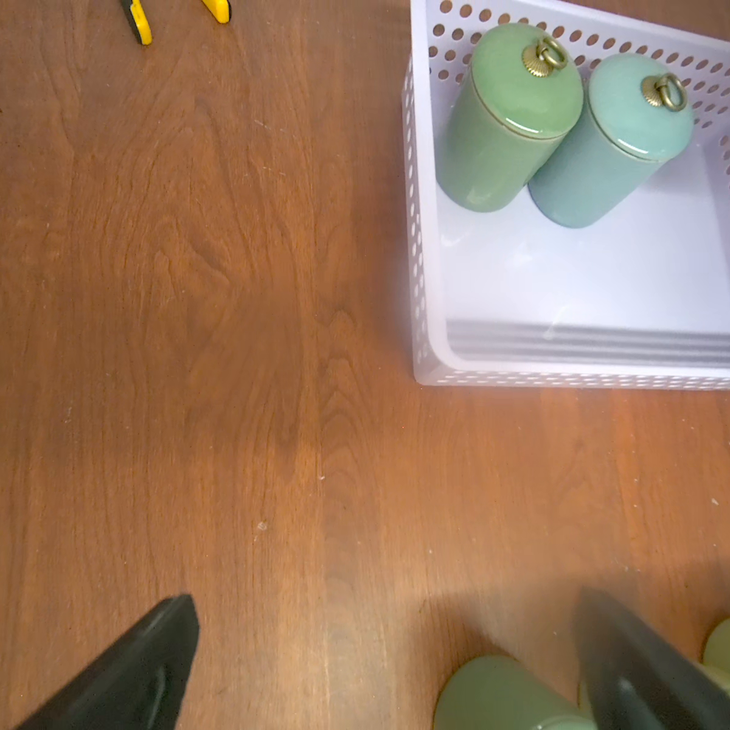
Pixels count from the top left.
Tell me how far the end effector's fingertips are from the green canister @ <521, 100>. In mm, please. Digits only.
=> 277
